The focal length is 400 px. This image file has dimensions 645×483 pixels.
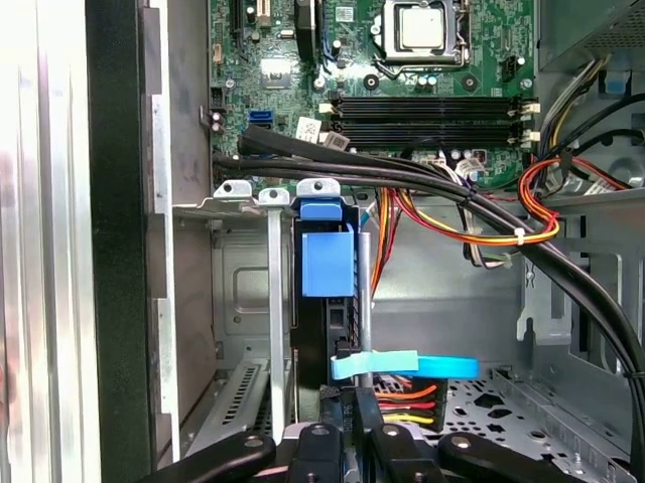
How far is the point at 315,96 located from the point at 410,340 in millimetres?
204

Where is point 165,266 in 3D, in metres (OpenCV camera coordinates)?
(-0.060, 0.007, 0.152)

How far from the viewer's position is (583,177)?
0.27 m

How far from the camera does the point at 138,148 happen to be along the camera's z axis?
14.2 centimetres

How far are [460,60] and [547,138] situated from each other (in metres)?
0.09

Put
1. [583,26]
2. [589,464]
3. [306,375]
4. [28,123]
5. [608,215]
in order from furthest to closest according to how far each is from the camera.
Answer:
[28,123], [583,26], [608,215], [589,464], [306,375]

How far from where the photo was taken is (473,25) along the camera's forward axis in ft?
0.98

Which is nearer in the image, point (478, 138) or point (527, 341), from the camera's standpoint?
point (478, 138)

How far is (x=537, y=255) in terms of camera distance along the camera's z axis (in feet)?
0.74

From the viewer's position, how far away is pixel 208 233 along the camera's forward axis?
0.30 meters

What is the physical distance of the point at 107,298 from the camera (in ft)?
0.47

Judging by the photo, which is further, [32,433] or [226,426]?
[32,433]

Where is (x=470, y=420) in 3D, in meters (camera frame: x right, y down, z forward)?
(0.092, 0.109, 0.247)

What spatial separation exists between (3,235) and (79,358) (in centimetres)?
11.4

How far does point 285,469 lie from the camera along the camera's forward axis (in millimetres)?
101

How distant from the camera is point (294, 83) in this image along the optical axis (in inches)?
11.64

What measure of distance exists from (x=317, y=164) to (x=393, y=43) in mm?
134
